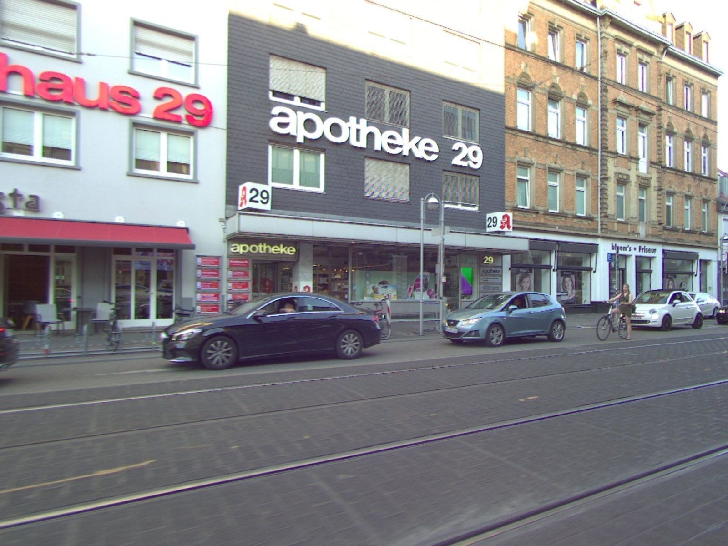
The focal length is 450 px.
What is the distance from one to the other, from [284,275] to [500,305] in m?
9.79

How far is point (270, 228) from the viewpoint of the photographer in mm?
14594

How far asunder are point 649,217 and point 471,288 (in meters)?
14.9

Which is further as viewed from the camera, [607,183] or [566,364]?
[607,183]

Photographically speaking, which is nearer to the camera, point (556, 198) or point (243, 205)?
point (243, 205)

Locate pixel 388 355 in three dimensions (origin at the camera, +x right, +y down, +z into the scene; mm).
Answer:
(522, 1706, 9589)

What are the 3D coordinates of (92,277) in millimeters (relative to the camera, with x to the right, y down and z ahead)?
(-8140, 124, 13585)

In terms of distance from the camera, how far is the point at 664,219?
2928 centimetres

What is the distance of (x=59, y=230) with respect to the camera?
12.2 metres

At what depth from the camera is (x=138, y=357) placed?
32.7 feet

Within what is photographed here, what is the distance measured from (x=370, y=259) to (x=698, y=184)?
24.4m

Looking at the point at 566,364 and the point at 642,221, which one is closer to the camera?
the point at 566,364

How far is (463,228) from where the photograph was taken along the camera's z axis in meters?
20.5

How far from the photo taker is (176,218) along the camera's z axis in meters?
14.8

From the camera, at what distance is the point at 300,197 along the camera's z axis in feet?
55.1

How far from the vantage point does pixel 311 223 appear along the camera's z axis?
15.2 meters

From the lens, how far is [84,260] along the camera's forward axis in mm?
13513

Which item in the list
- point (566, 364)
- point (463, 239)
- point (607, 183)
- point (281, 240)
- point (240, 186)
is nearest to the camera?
point (566, 364)

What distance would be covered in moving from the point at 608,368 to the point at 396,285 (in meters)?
12.3

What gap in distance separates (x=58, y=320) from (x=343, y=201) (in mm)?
10009

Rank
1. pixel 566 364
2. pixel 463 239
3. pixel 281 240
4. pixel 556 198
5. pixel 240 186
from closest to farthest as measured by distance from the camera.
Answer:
pixel 566 364, pixel 240 186, pixel 281 240, pixel 463 239, pixel 556 198

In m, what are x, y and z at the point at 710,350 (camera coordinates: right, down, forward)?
(7.64, 1.63, 9.72)

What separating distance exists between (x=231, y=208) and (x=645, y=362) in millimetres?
12767
